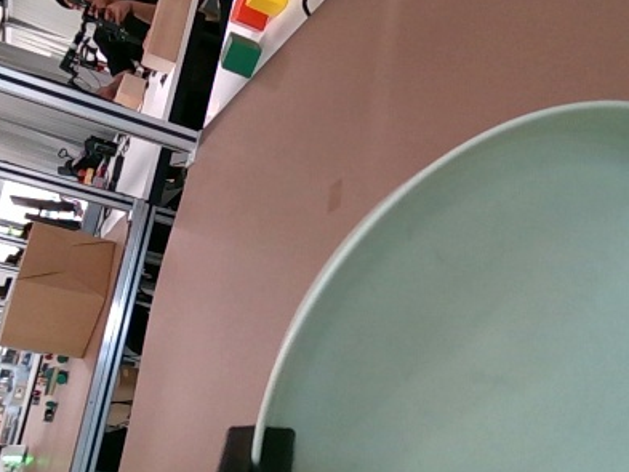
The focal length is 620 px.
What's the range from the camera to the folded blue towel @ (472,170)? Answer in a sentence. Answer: I don't see a folded blue towel.
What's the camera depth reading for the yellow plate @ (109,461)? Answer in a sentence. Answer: I can't tell, because I don't see any yellow plate.
Can you tell how far the spot at pixel (493,200) is from the camera? Tell me briefly. Answer: Looks like 154 mm.
Is a green plate visible? Answer: yes
